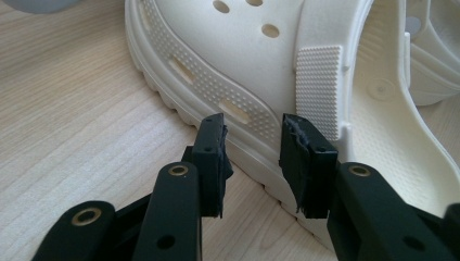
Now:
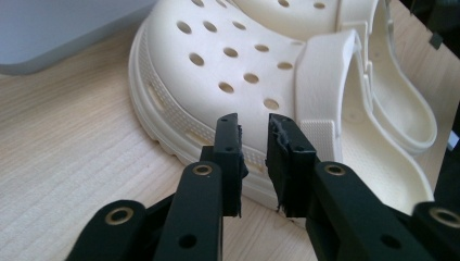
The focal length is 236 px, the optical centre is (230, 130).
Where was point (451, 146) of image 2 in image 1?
out of view
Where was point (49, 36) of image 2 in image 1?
out of view
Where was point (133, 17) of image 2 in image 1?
out of view
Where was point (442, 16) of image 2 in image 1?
out of view
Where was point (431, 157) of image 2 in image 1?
out of view
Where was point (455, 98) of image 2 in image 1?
out of view
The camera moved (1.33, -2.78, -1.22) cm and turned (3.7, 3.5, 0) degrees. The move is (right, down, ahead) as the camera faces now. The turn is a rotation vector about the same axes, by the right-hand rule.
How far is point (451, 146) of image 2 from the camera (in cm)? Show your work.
Match in image 1: out of view, so can't triangulate
Depth ≈ 31.2 cm
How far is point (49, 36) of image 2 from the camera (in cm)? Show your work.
Match in image 1: out of view, so can't triangulate
Depth ≈ 16.6 cm
